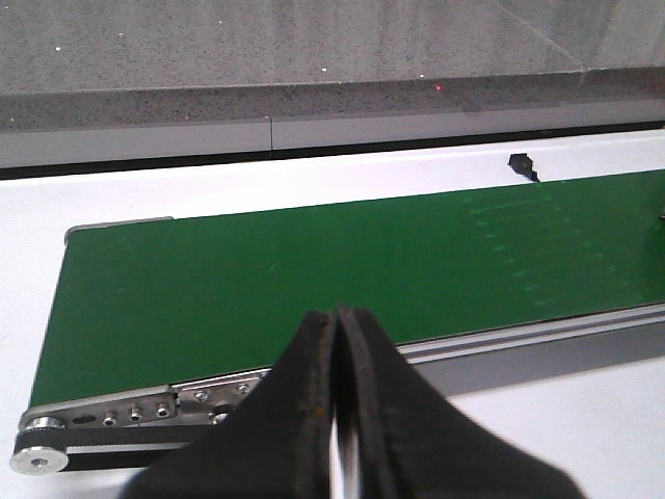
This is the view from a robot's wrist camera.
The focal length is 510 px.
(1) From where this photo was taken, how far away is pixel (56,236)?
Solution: Its depth is about 0.484 m.
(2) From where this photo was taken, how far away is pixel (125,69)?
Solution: Its depth is about 0.547 m.
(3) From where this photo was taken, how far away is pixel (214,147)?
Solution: Its depth is about 0.593 m.
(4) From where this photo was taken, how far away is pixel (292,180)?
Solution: Its depth is about 0.571 m.
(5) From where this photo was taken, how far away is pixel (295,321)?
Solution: Its depth is about 0.337 m.
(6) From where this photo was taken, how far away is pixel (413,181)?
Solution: Its depth is about 0.579 m.
